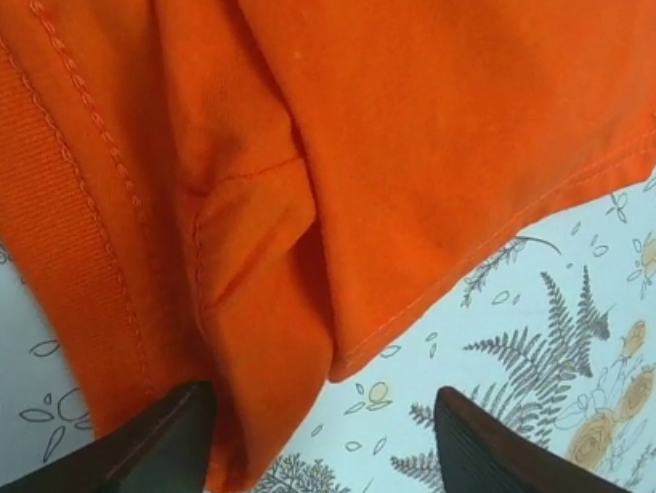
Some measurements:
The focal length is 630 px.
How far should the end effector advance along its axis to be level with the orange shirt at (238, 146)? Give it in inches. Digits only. 0.7
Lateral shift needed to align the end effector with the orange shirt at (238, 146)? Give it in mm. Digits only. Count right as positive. -15
